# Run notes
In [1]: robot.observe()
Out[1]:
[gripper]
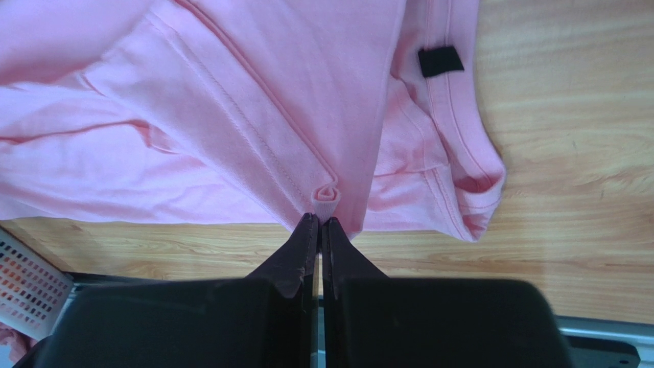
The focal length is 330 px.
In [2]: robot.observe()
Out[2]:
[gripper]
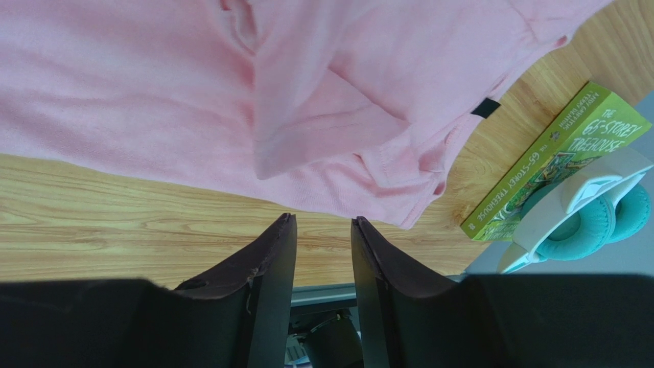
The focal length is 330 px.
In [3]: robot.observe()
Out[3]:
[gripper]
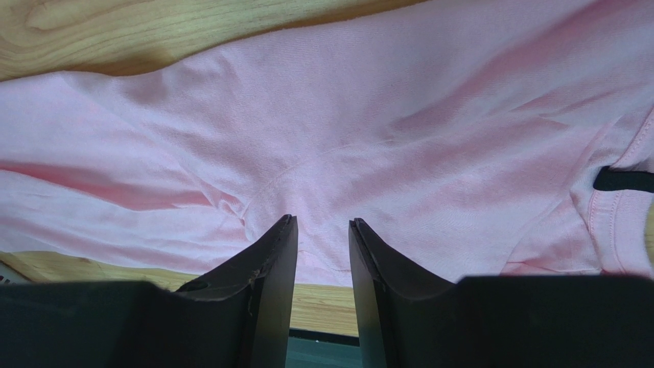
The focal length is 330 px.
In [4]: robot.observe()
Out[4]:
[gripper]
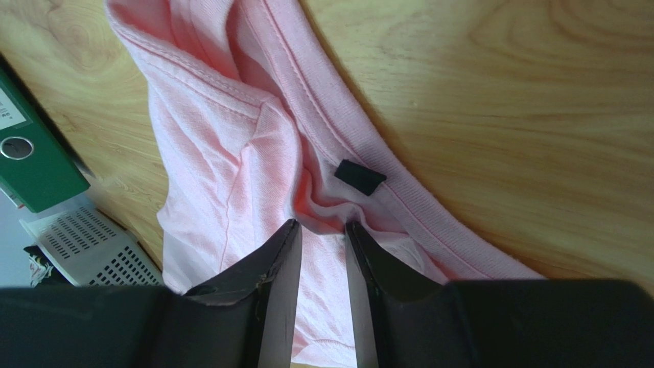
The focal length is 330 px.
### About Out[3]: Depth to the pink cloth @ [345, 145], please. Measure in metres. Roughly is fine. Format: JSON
{"value_m": 0.18}

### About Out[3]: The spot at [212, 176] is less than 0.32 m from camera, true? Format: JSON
{"value": true}

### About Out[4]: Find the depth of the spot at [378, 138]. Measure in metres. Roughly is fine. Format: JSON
{"value_m": 0.11}

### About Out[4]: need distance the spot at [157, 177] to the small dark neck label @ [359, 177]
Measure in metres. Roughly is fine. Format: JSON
{"value_m": 0.24}

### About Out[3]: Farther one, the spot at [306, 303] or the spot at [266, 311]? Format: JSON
{"value": "spot at [306, 303]"}

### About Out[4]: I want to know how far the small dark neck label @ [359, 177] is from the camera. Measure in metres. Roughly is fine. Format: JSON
{"value_m": 0.12}

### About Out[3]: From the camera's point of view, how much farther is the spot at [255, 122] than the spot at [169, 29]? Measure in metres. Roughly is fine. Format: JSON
{"value_m": 0.03}

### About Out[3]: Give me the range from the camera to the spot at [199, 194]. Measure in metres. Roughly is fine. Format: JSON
{"value_m": 0.25}

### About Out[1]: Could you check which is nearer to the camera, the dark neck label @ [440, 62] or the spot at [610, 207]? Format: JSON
{"value": "dark neck label @ [440, 62]"}

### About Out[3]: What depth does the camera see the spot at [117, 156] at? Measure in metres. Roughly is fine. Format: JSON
{"value_m": 0.23}

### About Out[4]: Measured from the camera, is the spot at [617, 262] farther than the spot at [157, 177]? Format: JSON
{"value": false}

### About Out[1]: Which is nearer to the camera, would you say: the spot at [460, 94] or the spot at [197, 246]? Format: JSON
{"value": "spot at [460, 94]"}

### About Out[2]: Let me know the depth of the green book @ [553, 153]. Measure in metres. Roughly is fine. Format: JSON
{"value_m": 0.33}

